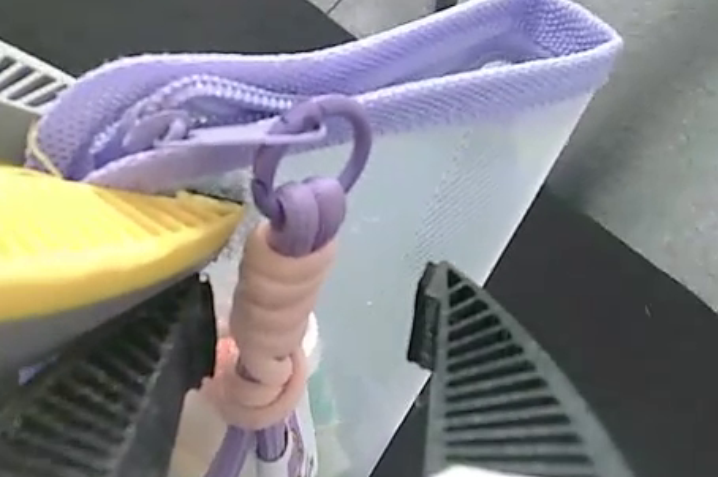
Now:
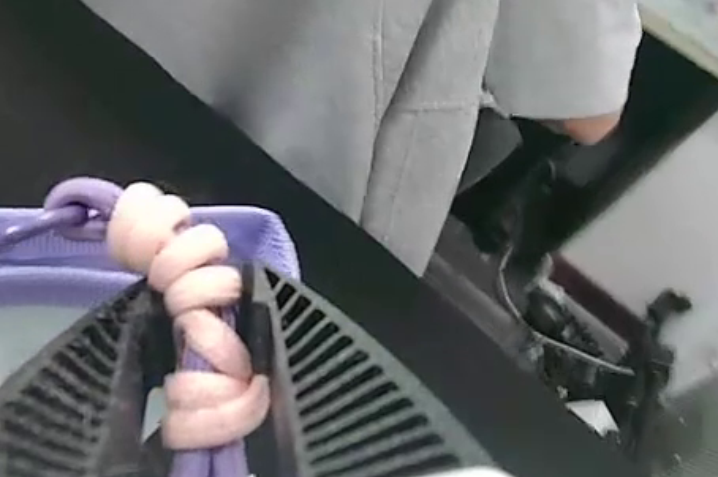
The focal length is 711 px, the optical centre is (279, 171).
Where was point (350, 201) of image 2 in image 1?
[663, 254]
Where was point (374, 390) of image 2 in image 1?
on the gripper
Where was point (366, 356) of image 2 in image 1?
on the gripper
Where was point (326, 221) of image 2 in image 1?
[641, 270]
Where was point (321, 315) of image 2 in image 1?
on the gripper
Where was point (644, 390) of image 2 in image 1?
out of view
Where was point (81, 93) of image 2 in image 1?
hidden
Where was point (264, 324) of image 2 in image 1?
on the gripper
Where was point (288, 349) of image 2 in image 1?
on the gripper
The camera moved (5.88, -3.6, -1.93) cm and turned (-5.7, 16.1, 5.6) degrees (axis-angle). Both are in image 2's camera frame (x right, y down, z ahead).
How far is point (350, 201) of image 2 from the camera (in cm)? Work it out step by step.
Same point in image 1: (663, 254)
Lens distortion: small
Without the rotation = (663, 254) rotated by (5.7, -16.1, -5.6) degrees = (435, 153)
Disparity in x = 435 - 350 = 85 px
Pixels from centre = 435 - 279 = 156 px
Depth = (focal length · move right - pixels from centre · move ahead) / disparity = (711 · 5.88 - 156 · (-1.93)) / 85 = (4180.68 - (-301.08)) / 85 = 4481.76 / 85 = 52.7 cm
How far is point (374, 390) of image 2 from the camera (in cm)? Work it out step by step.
Same point in image 1: it moves with the camera, so can't triangulate
Depth ≈ 9.7 cm
